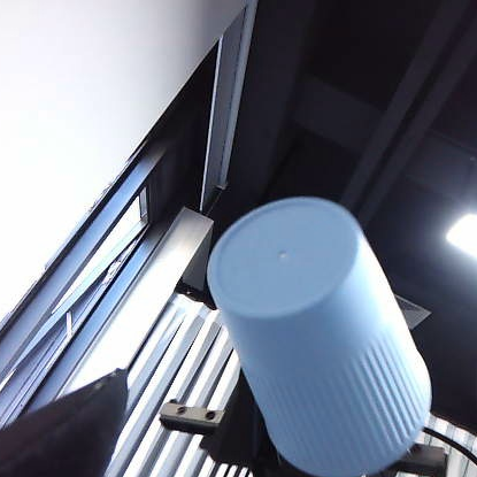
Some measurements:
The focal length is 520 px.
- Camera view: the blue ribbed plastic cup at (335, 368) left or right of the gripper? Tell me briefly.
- Right, as far as I can tell.
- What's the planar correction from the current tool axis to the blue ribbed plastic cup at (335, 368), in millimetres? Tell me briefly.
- Move 12 mm to the right and 31 mm down.
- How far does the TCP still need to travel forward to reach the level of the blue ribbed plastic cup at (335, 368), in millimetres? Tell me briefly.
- Something like 59 mm.
